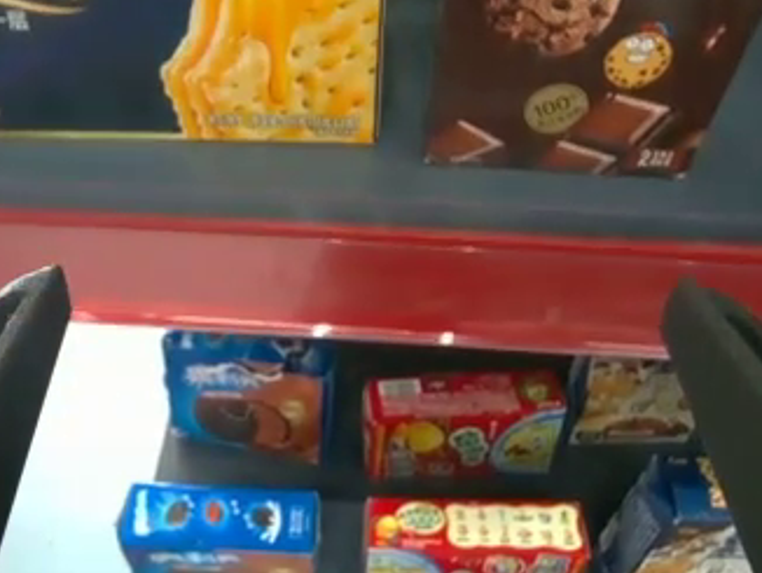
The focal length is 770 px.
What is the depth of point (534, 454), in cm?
63.1
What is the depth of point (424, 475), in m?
0.655
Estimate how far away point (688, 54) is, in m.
0.226
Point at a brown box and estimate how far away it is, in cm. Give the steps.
Pixel: (601, 3)
Endpoints: (441, 36), (747, 45)
Apparent span = √((747 − 441)² + (45 − 36)²) = 306 px
Physical span ≈ 8.9 cm
Distance = focal length × physical span / apparent span = 770 × 8.9 / 306 = 22.4 cm
